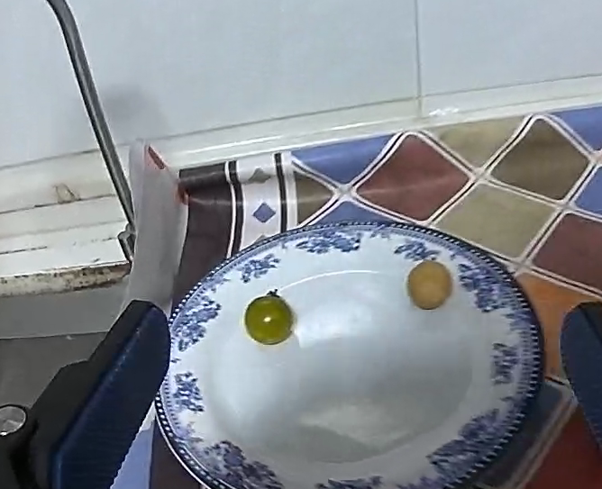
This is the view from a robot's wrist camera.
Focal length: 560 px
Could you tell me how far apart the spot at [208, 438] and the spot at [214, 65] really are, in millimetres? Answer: approx 265 mm
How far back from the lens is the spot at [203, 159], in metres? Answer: It's 0.430 m away.
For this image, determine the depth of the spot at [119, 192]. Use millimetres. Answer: It's about 352 mm away.
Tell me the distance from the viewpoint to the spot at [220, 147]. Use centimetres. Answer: I'd estimate 43.5 cm.
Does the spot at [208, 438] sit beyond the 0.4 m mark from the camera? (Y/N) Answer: N
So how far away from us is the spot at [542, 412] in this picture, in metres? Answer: Estimated at 0.263 m.
